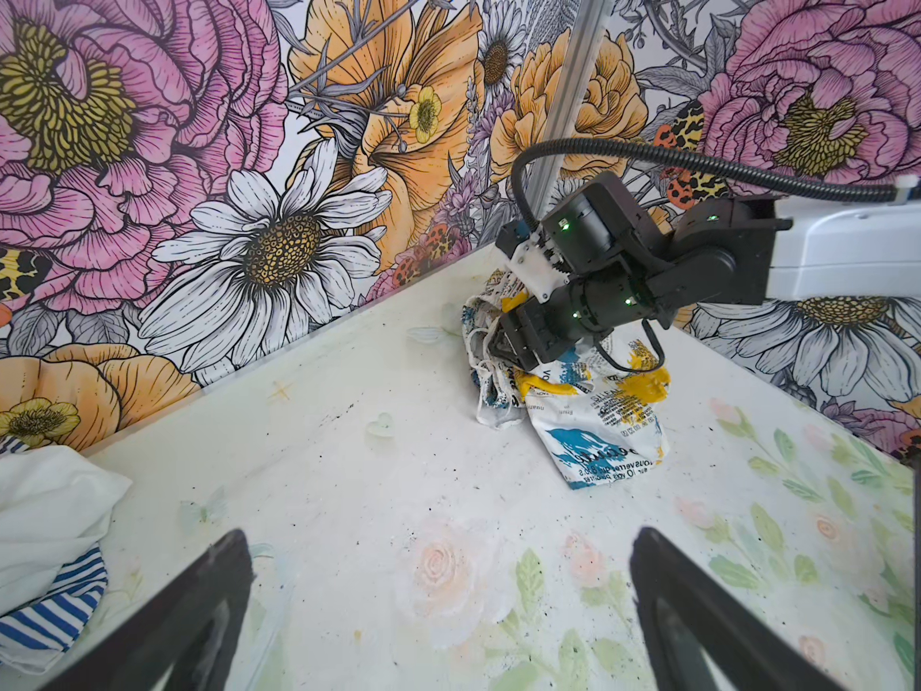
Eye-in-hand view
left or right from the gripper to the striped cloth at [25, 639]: left
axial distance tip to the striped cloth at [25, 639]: 4.0 inches
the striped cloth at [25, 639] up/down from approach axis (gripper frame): down 8.9 inches
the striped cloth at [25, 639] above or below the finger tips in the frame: below
